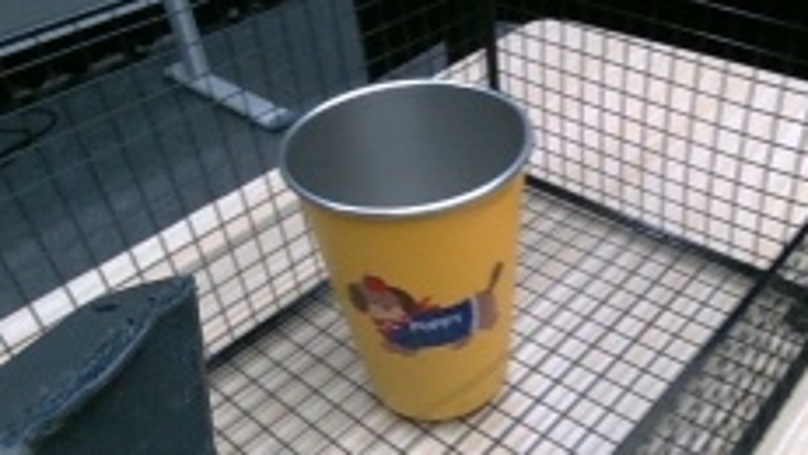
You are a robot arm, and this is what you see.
Can I get the width of the yellow metal cup near [421, 253]? Give it in inches.
2.7
wondering how long the yellow metal cup near [421, 253] is
Give it in inches.
4.8
Work out how far the yellow metal cup near [421, 253] is from the camera's viewpoint. Give it in inches.
9.3
